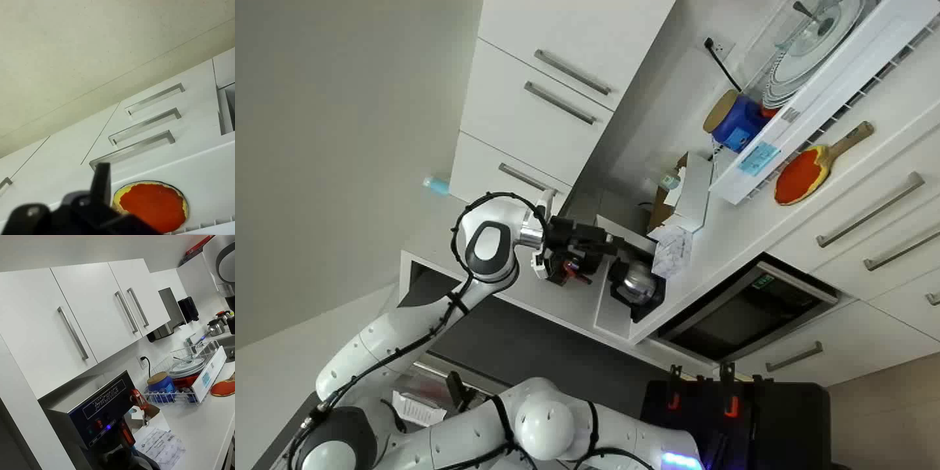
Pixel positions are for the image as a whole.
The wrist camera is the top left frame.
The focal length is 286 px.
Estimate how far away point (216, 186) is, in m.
0.593
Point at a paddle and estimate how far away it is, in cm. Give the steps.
Position in the image: (153, 206)
Endpoints: (121, 187), (187, 219)
Size in pixels = sqrt((187 - 121)^2 + (219 - 187)^2) = 73 px
True size: about 16.2 cm
Distance = focal length * true size / size in pixels = 286 * 16.2 / 73 = 63.5 cm
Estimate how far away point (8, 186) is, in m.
1.134
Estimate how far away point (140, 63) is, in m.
1.412
